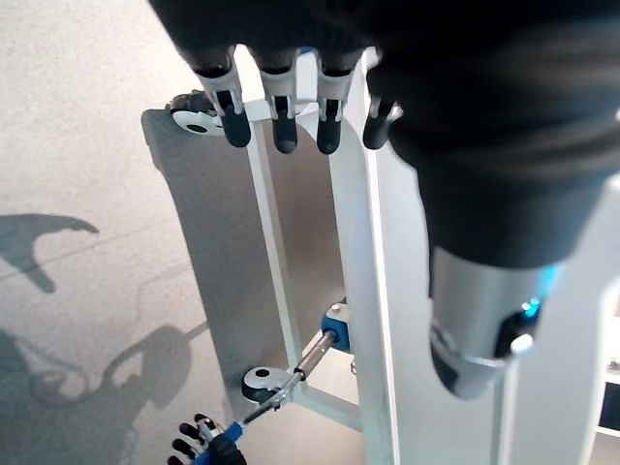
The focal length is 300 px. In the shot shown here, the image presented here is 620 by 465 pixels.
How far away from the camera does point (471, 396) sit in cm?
9.4

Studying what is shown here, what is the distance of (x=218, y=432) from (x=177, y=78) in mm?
640

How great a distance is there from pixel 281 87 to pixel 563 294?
0.959ft

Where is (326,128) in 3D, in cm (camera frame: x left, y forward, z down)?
(-0.7, 17.4, -6.9)

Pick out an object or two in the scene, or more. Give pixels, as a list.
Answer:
- caster wheel (259, 381)

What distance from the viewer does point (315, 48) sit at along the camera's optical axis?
7.6 cm

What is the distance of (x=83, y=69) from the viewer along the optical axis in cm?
49.1

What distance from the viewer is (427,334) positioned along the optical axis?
0.317 metres

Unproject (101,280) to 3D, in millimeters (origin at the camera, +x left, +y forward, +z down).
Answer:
(383, 545, 57)

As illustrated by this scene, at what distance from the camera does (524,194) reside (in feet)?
0.189

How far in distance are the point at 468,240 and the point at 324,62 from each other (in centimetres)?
10.1

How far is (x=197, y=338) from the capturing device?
2.352 feet

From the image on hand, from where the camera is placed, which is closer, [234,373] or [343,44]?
[343,44]

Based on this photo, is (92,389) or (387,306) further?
(92,389)

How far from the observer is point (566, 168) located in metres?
0.054

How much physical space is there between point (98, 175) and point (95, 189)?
0.024m

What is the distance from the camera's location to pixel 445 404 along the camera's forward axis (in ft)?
1.081
